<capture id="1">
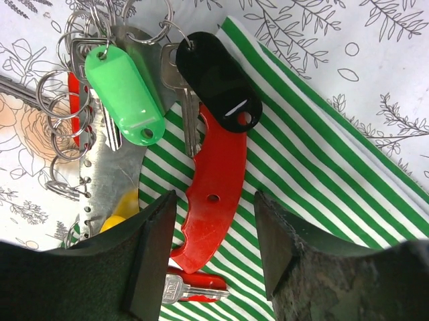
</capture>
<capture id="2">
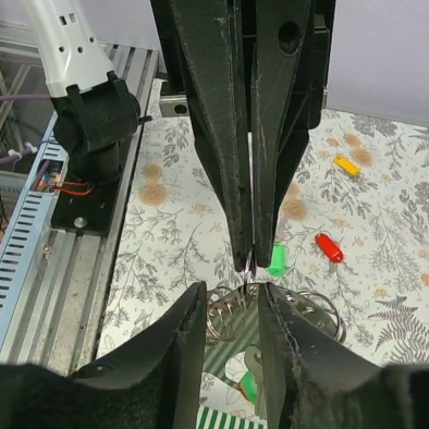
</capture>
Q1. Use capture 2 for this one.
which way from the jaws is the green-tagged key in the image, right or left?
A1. Right.

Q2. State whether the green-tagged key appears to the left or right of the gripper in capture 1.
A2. Left.

